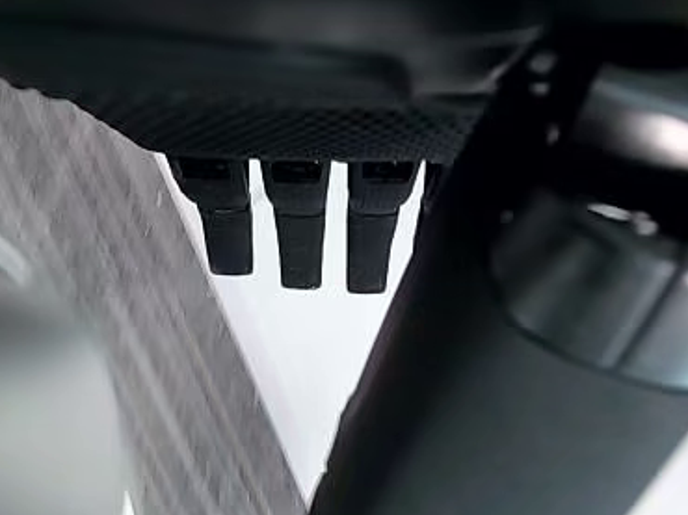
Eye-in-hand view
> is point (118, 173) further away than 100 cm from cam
Nope
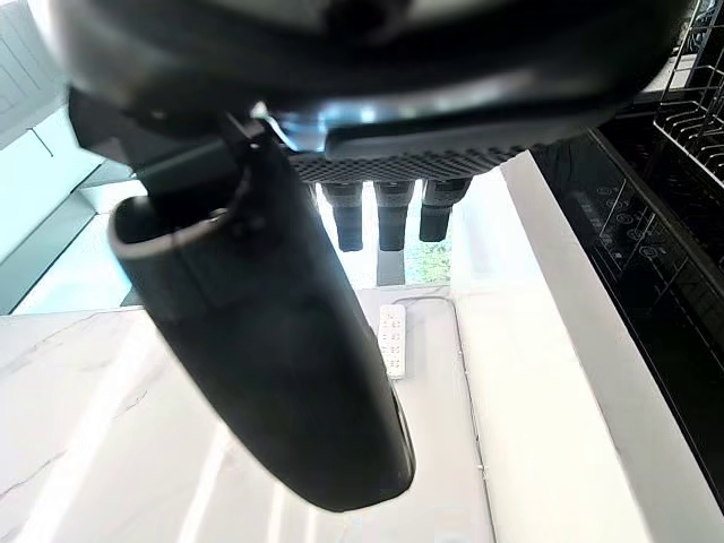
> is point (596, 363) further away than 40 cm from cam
Nope
